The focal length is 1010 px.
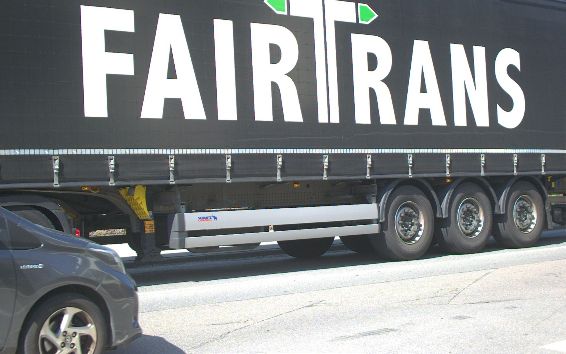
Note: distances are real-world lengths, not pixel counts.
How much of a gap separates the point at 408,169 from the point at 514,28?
3.22 metres

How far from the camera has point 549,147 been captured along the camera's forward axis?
51.7 ft

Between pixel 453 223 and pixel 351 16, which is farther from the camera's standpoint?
pixel 453 223

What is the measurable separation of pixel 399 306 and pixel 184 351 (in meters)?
2.80

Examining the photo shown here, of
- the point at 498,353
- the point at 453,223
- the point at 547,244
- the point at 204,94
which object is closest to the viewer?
the point at 498,353

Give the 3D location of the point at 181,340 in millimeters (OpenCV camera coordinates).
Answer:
(-805, 1335, 8132)

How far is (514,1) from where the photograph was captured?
1548cm

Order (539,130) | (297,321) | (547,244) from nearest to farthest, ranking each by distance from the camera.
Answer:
(297,321) < (539,130) < (547,244)

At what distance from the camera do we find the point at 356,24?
13293 mm

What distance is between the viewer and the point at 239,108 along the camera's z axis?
1203 cm

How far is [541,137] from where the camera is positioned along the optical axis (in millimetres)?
15674

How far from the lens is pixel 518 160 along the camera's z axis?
594 inches

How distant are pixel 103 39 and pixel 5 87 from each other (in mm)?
1299

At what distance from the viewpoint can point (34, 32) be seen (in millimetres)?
10314

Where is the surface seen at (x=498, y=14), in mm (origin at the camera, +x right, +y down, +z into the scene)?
(3251, -2366, 15101)

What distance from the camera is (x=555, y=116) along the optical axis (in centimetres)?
1600

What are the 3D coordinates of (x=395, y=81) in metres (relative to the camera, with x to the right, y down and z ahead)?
(1.55, -1.24, 13.73)

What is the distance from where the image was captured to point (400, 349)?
770 centimetres

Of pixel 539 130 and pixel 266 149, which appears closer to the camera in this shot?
pixel 266 149

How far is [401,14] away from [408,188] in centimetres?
238

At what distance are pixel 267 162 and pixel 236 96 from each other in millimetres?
918

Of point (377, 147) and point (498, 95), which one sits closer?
point (377, 147)

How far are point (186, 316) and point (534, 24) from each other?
876 cm
